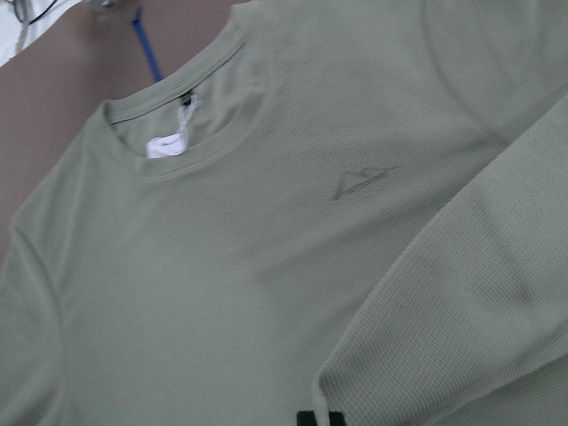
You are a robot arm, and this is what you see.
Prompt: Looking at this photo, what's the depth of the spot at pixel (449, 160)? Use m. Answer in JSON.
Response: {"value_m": 0.313}

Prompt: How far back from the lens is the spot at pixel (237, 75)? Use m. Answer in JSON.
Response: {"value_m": 0.382}

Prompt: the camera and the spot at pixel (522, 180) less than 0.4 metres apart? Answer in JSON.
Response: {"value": true}

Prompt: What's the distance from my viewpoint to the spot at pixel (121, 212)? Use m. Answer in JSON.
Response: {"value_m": 0.412}

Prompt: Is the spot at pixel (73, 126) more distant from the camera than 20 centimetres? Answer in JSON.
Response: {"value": true}

